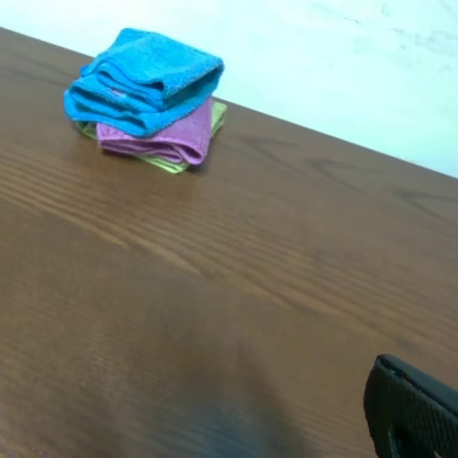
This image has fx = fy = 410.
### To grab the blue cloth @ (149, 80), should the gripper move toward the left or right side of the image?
left

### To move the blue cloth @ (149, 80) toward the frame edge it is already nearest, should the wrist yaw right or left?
right

